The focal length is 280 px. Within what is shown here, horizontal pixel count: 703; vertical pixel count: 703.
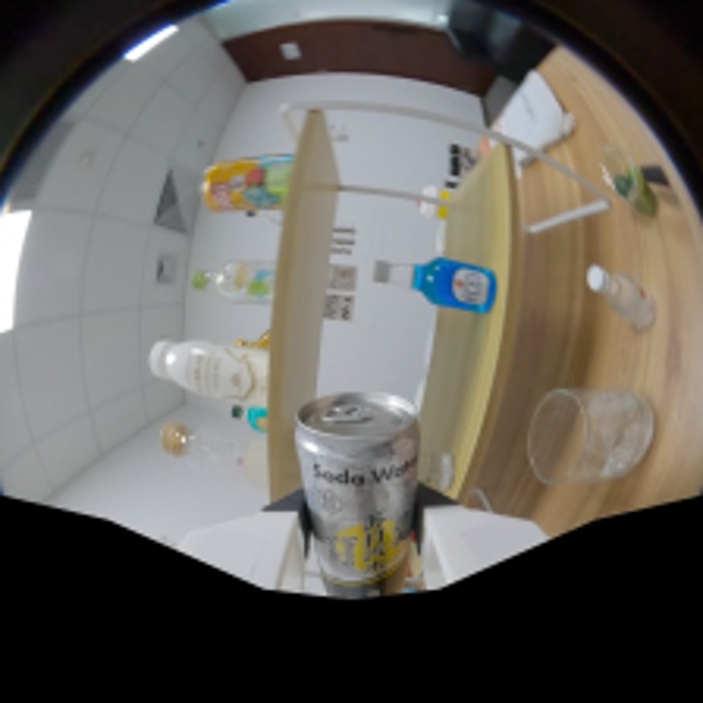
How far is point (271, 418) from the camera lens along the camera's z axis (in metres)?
0.203

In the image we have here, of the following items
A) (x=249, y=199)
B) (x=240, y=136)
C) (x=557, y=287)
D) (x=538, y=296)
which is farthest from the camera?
(x=240, y=136)

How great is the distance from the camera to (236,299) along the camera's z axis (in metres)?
0.216

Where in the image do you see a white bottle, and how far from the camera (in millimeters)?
(205, 371), 216 millimeters

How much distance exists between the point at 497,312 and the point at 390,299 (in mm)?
1826

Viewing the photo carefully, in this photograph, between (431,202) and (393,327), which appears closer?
(431,202)

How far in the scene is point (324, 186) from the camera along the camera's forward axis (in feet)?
0.796

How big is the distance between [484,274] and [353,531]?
198 mm

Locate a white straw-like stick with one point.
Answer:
(566, 214)

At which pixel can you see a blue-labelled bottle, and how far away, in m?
(456, 284), 0.194 m

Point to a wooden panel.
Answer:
(302, 299)

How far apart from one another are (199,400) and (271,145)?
7.831ft

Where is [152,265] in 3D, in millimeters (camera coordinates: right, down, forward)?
(-1473, -653, 1544)

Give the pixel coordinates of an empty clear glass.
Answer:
(588, 434)

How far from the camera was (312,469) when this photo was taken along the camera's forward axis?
0.289 ft

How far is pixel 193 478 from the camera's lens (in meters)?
1.295

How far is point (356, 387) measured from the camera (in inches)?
82.98

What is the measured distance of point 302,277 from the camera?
222 millimetres

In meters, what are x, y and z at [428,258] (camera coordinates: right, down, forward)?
(0.570, -0.704, 1.903)

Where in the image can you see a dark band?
[362,54]

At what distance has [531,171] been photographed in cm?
31.0

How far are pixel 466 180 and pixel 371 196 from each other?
186.7 centimetres

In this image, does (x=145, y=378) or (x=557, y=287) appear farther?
(x=145, y=378)
